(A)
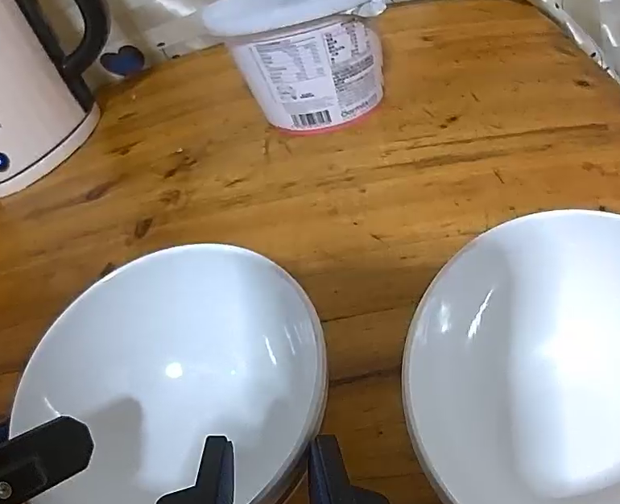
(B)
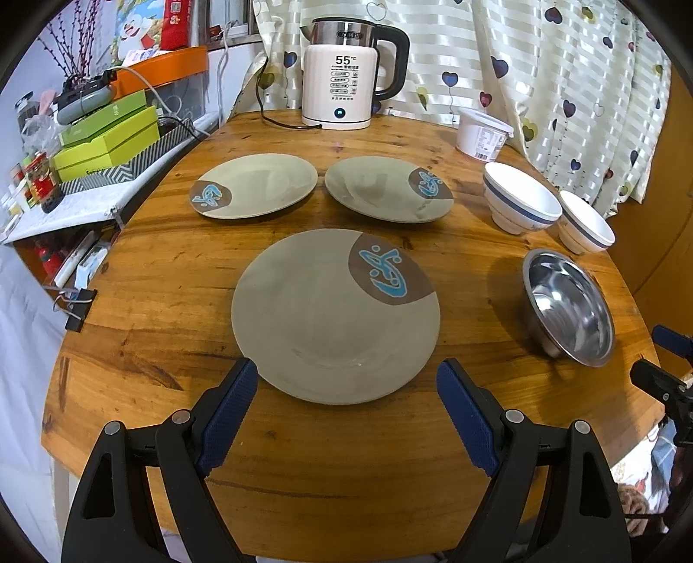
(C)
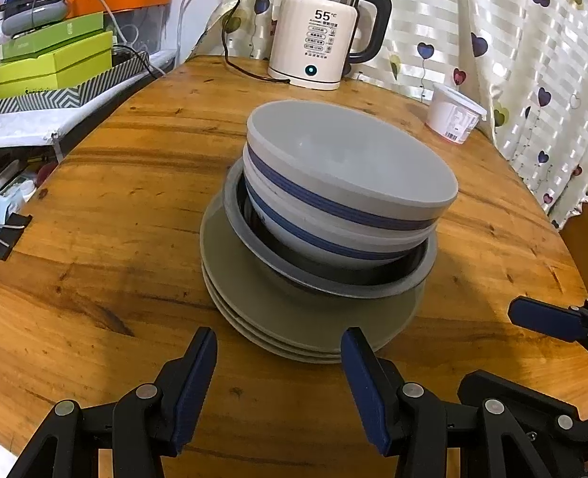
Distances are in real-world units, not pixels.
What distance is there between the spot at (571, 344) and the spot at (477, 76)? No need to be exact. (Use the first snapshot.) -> Just about 25 centimeters.
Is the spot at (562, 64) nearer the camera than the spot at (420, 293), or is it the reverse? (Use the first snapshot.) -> The spot at (420, 293) is in front.
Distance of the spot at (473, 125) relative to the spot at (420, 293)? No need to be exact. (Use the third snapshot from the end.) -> It's about 13 centimeters.
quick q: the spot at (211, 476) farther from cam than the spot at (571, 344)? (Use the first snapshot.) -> No.
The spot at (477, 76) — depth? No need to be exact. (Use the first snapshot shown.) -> 33 centimeters or so.
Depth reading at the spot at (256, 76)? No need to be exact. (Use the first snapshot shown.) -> It's about 30 centimeters away.
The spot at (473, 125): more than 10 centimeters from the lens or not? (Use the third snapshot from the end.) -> Yes.
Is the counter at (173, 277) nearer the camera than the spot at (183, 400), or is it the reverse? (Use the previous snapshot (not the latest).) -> The spot at (183, 400).
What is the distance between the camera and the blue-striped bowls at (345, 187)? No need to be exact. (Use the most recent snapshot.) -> Close to 10 centimeters.
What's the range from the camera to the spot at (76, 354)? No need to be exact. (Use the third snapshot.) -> Approximately 13 centimeters.
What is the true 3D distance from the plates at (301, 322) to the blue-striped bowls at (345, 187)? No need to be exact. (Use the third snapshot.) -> ~7 centimeters
